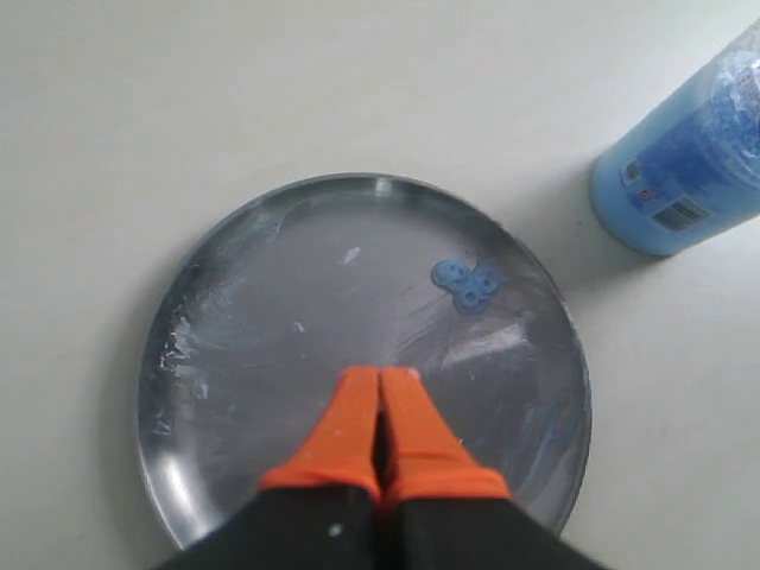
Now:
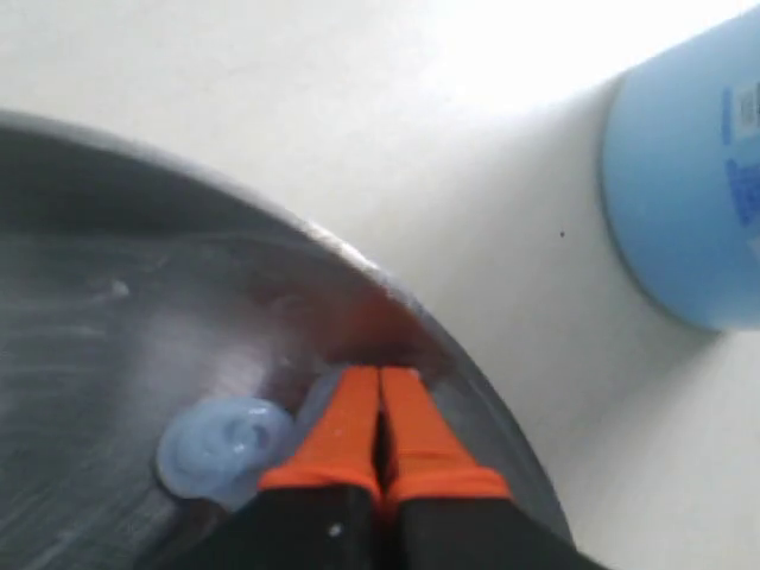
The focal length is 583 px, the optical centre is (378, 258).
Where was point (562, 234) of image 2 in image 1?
[579, 223]
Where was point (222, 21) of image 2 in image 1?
[451, 156]
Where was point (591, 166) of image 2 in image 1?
[594, 200]
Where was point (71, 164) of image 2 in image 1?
[413, 194]
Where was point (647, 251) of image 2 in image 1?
[614, 229]
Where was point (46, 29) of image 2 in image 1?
[406, 161]
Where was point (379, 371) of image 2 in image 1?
on the gripper
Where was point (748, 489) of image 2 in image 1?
[687, 344]
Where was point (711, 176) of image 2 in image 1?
[623, 194]
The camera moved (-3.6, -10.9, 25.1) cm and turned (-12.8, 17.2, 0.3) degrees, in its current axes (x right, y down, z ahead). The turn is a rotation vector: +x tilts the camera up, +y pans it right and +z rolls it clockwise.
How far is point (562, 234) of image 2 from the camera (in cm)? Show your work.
Same point in image 1: (579, 223)
Lens distortion: small
With the camera's turn undone = (579, 223) rotated by (12.8, -17.2, -0.3) degrees = (399, 92)
Disparity in x = 399 − 562 = -163 px
Pixels from centre = 399 − 378 = 21 px
Depth = (focal length × move right − pixels from centre × move ahead) ÷ disparity = (583 × (-3.6) − 21 × 25.1) ÷ (-163) = (-2098.8 − 527.1) ÷ (-163) = -2625.9 ÷ (-163) = 16.1 cm
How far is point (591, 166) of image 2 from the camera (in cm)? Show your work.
Same point in image 1: (594, 200)
Lens distortion: small
With the camera's turn undone = (594, 200) rotated by (12.8, -17.2, -0.3) degrees = (414, 70)
Disparity in x = 414 − 591 = -177 px
Pixels from centre = 414 − 378 = 36 px
Depth = (focal length × move right − pixels from centre × move ahead) ÷ disparity = (583 × (-3.6) − 36 × 25.1) ÷ (-177) = (-2098.8 − 903.6) ÷ (-177) = -3002.4 ÷ (-177) = 17.0 cm
